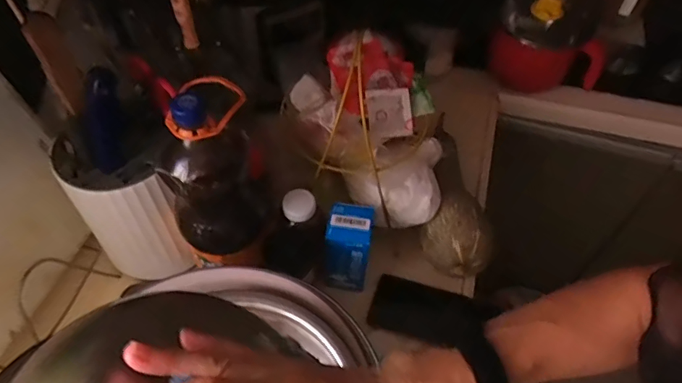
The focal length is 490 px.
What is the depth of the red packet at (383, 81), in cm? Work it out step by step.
Endpoints: (331, 47), (420, 132)
True size ≈ 16.8 cm
Size in the image = sqrt((420 - 331)^2 + (132 - 47)^2) = 123 px
Distance = focal length * true size / size in the image = 490 * 16.8 / 123 = 66.9 cm
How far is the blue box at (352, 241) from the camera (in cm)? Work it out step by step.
Endpoints: (352, 204), (340, 288)
True size ≈ 11.2 cm
Size in the image = sqrt((352 - 340)^2 + (288 - 204)^2) = 85 px
Distance = focal length * true size / size in the image = 490 * 11.2 / 85 = 64.6 cm
